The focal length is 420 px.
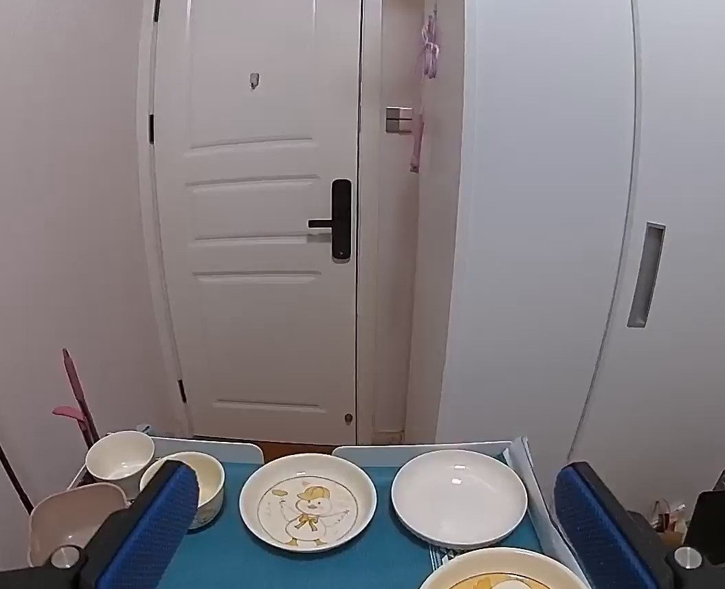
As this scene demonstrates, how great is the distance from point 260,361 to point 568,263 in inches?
49.13

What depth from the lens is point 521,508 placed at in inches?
18.42

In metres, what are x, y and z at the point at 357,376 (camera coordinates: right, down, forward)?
(-0.022, 0.315, 1.613)

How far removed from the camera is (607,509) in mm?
76

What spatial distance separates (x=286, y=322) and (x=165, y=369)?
1.846 ft

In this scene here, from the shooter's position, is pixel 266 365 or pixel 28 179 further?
pixel 266 365

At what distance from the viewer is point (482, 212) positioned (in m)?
0.63

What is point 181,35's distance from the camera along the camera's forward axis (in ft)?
3.96

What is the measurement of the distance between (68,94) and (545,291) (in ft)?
4.33

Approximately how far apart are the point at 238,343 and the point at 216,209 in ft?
1.70

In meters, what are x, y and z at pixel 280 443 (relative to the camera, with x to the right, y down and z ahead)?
(-0.359, 0.639, 1.727)

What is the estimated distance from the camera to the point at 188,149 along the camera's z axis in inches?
53.03

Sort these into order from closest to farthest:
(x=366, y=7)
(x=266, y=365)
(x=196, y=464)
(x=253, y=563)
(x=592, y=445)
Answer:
(x=253, y=563)
(x=196, y=464)
(x=592, y=445)
(x=366, y=7)
(x=266, y=365)

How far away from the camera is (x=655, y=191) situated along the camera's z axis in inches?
23.10

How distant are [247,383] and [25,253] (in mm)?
1027

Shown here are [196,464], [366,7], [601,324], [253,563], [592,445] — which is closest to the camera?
[253,563]

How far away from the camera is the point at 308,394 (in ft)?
5.40

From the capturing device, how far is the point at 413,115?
51.04 inches

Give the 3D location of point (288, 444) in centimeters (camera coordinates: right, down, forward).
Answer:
(-32.1, 63.8, 171.7)

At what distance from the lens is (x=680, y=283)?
0.64 metres

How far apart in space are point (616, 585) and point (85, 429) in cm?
96.9

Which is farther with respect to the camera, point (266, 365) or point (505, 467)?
point (266, 365)

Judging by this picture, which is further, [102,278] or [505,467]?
[102,278]
